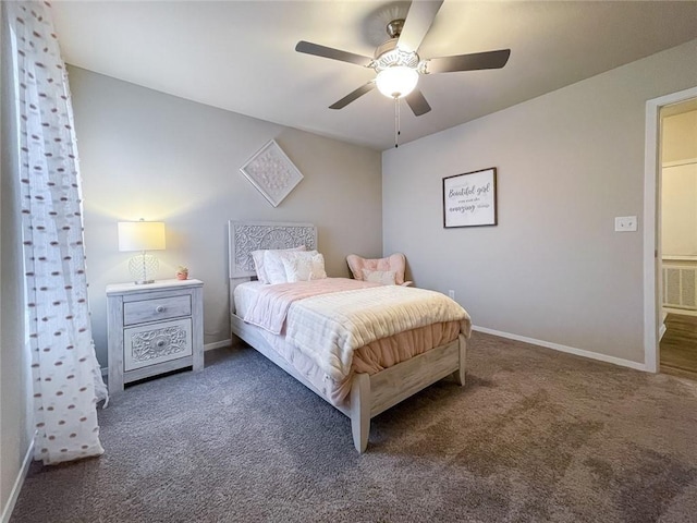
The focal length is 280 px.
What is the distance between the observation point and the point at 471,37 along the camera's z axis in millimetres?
2000

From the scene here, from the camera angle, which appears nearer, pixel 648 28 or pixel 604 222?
pixel 648 28

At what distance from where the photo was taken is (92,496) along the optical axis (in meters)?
1.26

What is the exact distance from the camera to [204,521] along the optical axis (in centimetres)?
114

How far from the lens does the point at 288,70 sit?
236 centimetres

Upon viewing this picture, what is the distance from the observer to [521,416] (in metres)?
1.79

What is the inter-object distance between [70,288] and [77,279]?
0.20ft

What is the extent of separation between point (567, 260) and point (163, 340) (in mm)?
3797

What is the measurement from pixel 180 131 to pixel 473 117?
3230 millimetres

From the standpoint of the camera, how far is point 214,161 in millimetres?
3033

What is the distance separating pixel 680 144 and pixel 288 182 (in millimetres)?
5059

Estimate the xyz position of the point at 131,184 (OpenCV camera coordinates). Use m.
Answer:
(-2.01, -0.71, 2.59)

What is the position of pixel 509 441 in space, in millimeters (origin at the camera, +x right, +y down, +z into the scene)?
(901, 1011, 1569)

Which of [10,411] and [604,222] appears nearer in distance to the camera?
[10,411]

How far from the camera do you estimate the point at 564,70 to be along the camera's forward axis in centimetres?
241

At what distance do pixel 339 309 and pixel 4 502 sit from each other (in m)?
1.61

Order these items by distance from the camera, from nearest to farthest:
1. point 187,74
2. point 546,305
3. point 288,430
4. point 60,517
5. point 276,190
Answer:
point 60,517
point 288,430
point 187,74
point 546,305
point 276,190

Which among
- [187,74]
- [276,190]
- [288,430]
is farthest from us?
[276,190]

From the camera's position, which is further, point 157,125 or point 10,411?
point 157,125

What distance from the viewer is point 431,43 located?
81.0 inches

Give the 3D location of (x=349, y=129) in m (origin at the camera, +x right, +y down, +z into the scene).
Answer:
(0.01, -1.71, 3.62)

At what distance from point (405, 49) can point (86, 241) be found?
291 centimetres

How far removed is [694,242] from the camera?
12.0ft
